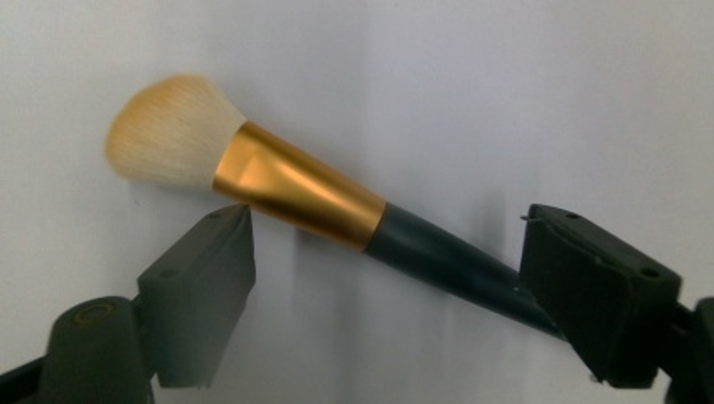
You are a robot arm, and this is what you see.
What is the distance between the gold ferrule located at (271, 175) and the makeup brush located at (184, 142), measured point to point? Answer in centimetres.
Best guess: 2.4 centimeters.
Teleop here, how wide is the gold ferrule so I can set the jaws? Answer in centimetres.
Approximately 1.9 centimeters.
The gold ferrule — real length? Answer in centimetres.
Roughly 4.6 centimeters at its longest.
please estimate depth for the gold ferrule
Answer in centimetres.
The depth is 10.2 centimeters.
